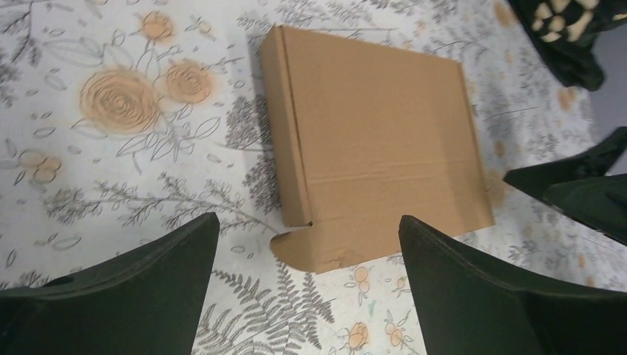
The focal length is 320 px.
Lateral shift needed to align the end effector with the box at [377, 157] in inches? Right: 1.9 in
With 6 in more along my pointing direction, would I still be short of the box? No
